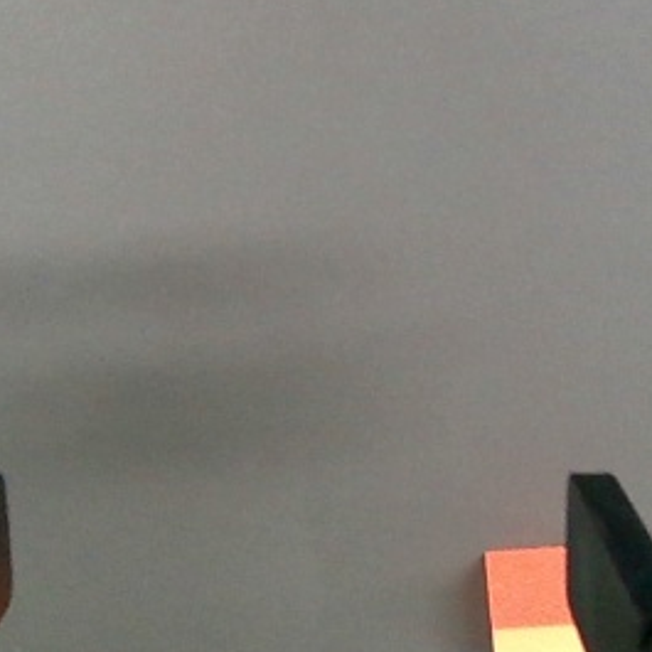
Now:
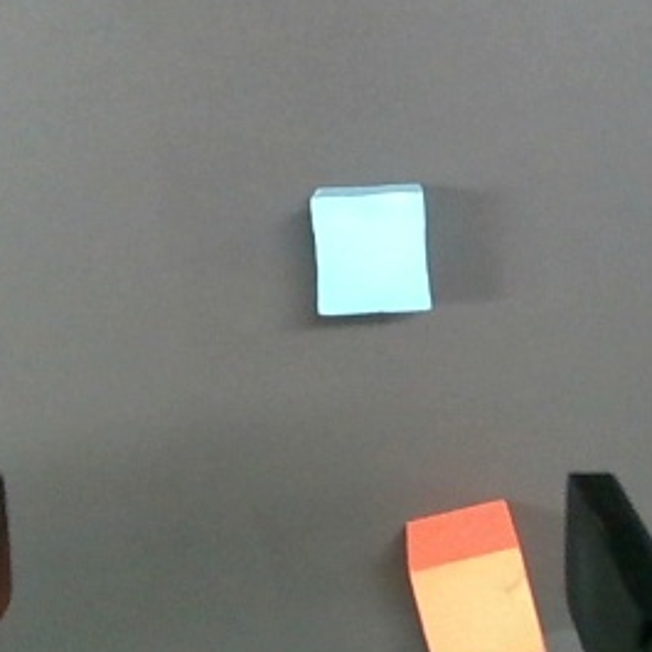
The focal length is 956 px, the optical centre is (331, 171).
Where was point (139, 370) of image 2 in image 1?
[193, 333]
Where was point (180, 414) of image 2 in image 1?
[236, 391]
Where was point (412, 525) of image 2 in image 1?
[491, 556]
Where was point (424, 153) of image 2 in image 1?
[580, 122]
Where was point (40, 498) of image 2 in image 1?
[60, 459]
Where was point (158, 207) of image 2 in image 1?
[242, 146]
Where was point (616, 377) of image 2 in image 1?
out of view
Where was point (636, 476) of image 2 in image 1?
out of view
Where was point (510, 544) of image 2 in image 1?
hidden
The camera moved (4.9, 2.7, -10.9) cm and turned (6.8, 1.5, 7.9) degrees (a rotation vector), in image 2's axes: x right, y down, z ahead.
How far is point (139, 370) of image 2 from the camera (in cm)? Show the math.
In image 1: (193, 333)
Lens distortion: small
Corrected for the turn = (193, 333) rotated by (-6.8, -1.5, -7.9) degrees = (195, 473)
Parallax in y = 473 − 370 = 103 px
Pixels from centre = 473 − 171 = 302 px
Depth = (focal length × move down − pixels from centre × move ahead) ÷ parallax = (956 × 2.7 − 302 × (-10.9)) ÷ 103 = (2581.2 − (-3291.8)) ÷ 103 = 5873 ÷ 103 = 57.0 cm
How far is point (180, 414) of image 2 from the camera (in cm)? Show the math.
In image 1: (236, 391)
Lens distortion: small
Corrected for the turn = (236, 391) rotated by (-6.8, -1.5, -7.9) degrees = (247, 528)
Parallax in y = 528 − 414 = 114 px
Pixels from centre = 528 − 171 = 357 px
Depth = (focal length × move down − pixels from centre × move ahead) ÷ parallax = (956 × 2.7 − 357 × (-10.9)) ÷ 114 = (2581.2 − (-3891.3)) ÷ 114 = 6472.5 ÷ 114 = 56.8 cm
